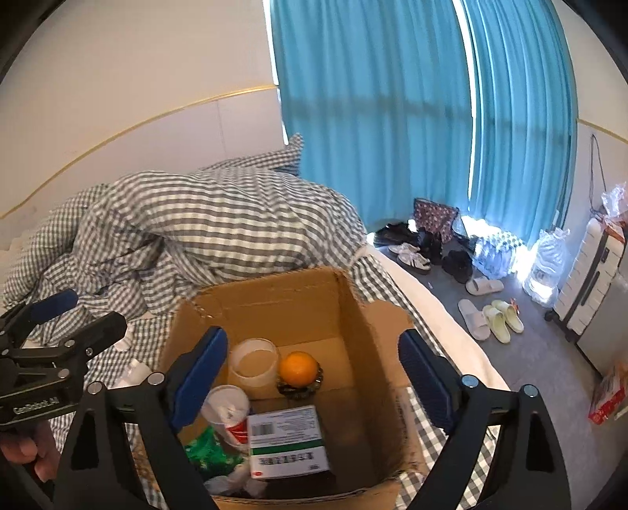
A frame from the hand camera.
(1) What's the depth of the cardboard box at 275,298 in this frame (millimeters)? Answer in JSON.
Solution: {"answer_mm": 359}
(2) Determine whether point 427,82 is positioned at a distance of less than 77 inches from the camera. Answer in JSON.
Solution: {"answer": true}
